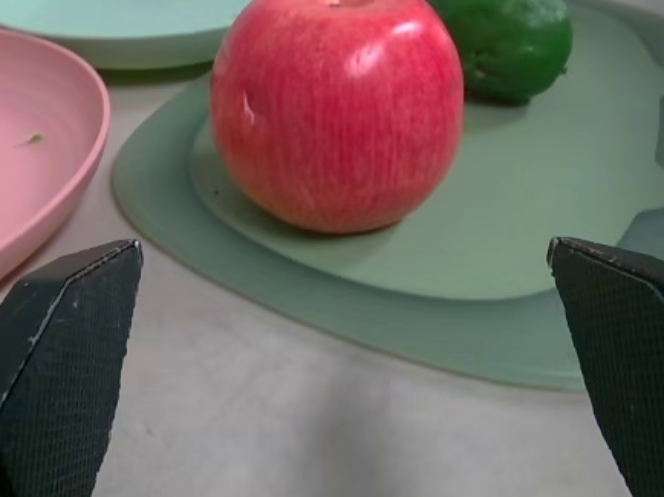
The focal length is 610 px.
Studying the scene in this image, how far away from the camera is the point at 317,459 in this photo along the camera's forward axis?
140 millimetres

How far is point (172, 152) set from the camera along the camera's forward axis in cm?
22.1

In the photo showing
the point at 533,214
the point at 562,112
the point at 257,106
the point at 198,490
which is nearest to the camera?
the point at 198,490

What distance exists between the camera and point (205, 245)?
7.35 inches

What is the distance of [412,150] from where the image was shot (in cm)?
16.5

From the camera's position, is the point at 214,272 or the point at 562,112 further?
the point at 562,112

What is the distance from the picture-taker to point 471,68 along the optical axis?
0.809ft

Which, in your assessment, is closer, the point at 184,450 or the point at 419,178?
the point at 184,450

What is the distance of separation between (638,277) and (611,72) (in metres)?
0.25

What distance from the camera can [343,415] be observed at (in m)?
0.15

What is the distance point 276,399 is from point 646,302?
0.312ft

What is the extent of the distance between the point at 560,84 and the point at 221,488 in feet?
0.77

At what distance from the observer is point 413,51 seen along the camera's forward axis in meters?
0.16

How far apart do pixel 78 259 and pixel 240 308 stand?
0.291ft

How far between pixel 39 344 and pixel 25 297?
0.01 meters

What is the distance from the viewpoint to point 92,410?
8.0 cm

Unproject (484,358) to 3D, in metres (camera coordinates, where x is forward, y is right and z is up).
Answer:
(0.162, 0.039, -0.029)

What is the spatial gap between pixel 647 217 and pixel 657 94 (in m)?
0.10

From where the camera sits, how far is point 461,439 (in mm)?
147

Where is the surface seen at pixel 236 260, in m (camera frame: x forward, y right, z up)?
(0.183, -0.029, -0.004)

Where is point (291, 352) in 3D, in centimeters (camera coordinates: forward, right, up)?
(16.2, -1.1, -2.7)

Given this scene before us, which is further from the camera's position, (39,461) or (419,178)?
(419,178)

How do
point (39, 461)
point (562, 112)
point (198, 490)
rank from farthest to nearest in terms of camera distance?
point (562, 112)
point (198, 490)
point (39, 461)
